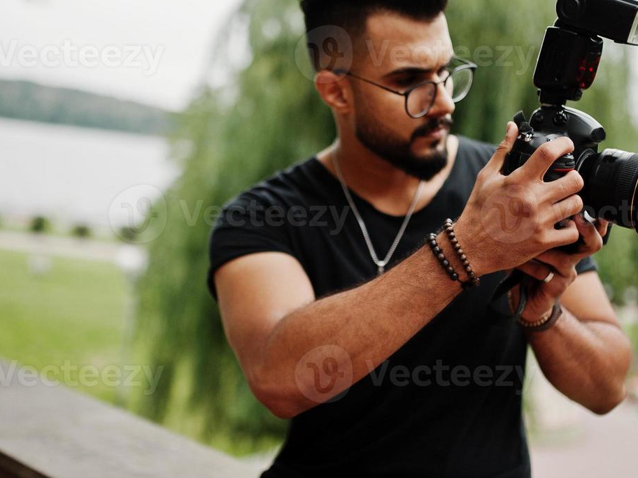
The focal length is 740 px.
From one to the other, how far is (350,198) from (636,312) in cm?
798

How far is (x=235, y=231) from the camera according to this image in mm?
1335

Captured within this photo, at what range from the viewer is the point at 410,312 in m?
1.06

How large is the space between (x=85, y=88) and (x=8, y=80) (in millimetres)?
707

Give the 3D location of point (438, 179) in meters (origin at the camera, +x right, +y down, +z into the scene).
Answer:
(0.23, -0.12, 1.42)

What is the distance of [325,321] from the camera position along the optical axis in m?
1.09

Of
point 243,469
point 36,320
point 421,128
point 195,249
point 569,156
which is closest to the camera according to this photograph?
point 569,156

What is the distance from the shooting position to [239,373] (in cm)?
399

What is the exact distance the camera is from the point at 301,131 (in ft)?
12.1

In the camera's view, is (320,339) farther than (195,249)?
No

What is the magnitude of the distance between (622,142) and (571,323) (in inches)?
92.7

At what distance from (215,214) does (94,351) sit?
7.34 meters

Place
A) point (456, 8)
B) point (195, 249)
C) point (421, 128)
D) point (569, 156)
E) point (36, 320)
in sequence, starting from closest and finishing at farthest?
1. point (569, 156)
2. point (421, 128)
3. point (456, 8)
4. point (195, 249)
5. point (36, 320)

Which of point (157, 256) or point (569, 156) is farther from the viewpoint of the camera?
point (157, 256)

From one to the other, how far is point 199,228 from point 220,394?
91cm

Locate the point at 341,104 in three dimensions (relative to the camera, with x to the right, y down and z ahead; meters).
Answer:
(0.05, -0.28, 1.52)

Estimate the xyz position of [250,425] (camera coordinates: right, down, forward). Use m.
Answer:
(-0.36, 1.00, 4.00)

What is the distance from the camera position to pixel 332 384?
1113 mm

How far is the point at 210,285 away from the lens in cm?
140

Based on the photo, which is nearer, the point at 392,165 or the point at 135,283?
the point at 392,165

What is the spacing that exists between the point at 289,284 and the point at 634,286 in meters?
3.35

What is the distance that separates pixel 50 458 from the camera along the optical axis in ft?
5.78

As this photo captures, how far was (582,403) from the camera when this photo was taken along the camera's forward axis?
50.1 inches
